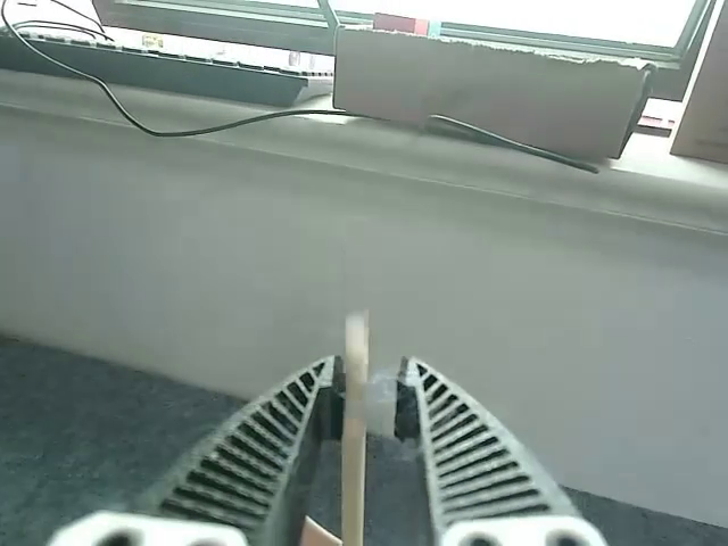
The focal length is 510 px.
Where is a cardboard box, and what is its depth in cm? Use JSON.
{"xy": [575, 107], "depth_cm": 28.6}
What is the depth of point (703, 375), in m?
0.358
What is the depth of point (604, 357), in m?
0.374
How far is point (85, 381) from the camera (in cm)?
49.2
